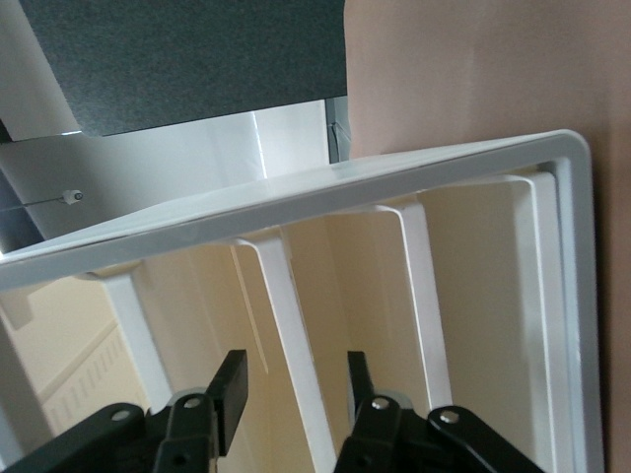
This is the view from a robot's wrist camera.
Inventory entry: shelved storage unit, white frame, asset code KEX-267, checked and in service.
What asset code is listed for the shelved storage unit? KEX-267
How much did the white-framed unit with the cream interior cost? The photo doesn't show its price, so I can't tell.
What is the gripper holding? Nothing that can be seen
The point at (383, 127) or the point at (40, 267), farther from camera? Answer in a sentence. In this photo, of the point at (383, 127) and the point at (40, 267), the more distant one is the point at (383, 127).
How far back from the lens is the spot at (292, 346)? Answer in a sentence. The z-distance from the camera to the spot at (292, 346) is 17.8 centimeters.
Check whether the distance from the camera to the point at (472, 404) is below 10 centimeters. (yes/no) no
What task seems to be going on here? Possibly reaching into a shelved unit
